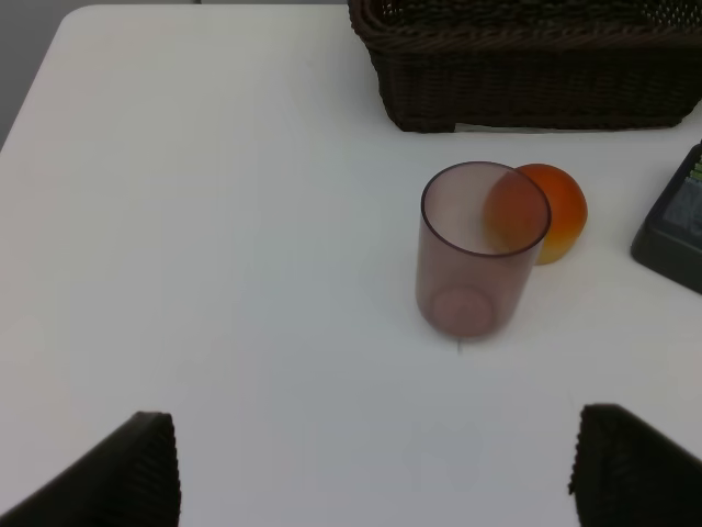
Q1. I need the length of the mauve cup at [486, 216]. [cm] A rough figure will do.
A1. 11 cm.

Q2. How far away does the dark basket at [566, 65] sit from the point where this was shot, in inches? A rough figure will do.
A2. 18 in.

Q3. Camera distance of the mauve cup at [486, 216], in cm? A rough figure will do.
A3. 41 cm.

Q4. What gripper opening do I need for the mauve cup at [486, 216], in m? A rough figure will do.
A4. 0.06 m.

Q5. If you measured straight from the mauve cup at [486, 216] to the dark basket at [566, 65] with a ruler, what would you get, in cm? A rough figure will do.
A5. 14 cm.

